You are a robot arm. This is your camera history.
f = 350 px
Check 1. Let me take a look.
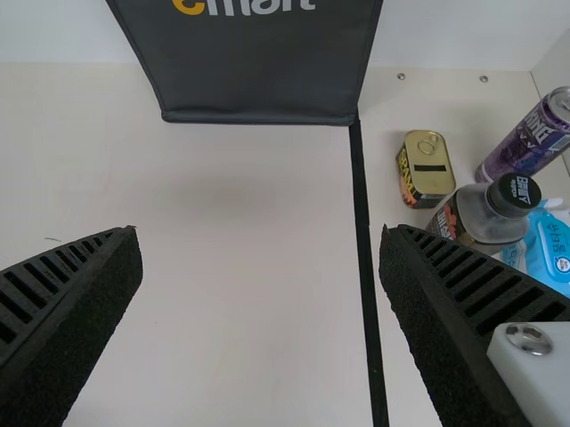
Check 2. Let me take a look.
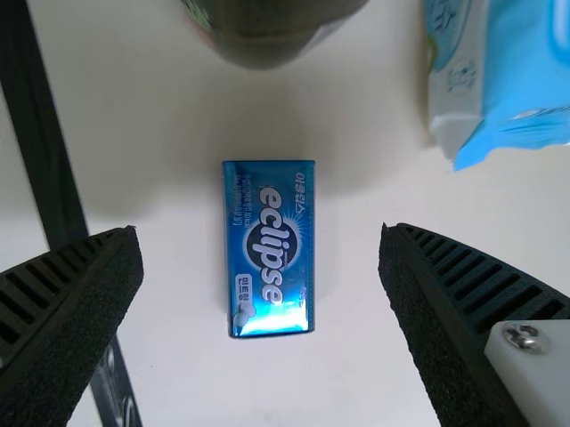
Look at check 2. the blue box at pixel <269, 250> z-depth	15.6 cm
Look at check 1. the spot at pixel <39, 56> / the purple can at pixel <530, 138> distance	74.6 cm
